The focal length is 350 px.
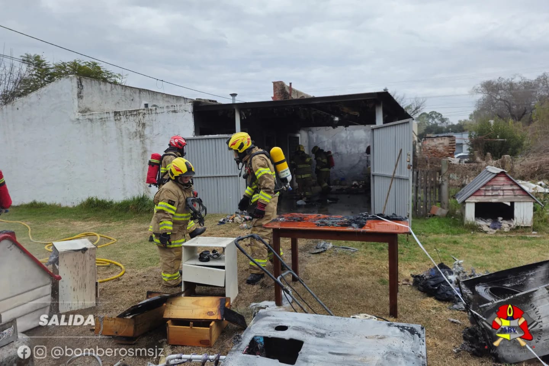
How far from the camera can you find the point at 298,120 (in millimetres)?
14164

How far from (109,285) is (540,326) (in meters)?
4.99

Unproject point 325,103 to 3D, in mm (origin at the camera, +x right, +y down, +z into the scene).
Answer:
(1343, -2109, 9242)

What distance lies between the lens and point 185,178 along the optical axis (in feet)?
15.4

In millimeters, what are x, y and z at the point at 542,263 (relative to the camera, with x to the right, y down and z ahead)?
(2740, 827, 3557)

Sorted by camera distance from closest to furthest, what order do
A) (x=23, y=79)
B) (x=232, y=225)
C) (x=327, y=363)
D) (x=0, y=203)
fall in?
(x=327, y=363), (x=0, y=203), (x=232, y=225), (x=23, y=79)

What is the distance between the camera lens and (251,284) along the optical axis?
4859 mm

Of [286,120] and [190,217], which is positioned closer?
[190,217]

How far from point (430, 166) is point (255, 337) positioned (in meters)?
11.6

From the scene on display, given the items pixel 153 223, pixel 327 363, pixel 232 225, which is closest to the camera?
pixel 327 363

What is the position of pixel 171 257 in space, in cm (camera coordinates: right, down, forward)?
(-137, 99, 462)

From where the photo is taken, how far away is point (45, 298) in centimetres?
372

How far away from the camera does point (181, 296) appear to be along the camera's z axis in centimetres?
368

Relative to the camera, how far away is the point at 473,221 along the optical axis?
7.50 metres

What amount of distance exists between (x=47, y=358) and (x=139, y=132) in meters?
8.13

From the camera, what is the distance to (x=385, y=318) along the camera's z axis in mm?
3658

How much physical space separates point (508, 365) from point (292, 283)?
2658mm

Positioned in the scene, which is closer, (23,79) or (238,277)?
(238,277)

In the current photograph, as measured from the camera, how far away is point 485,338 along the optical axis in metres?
2.96

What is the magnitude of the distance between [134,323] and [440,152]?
11949 millimetres

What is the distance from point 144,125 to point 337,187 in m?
9.10

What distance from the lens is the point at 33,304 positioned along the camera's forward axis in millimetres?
3625

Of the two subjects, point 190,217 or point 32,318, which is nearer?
point 32,318
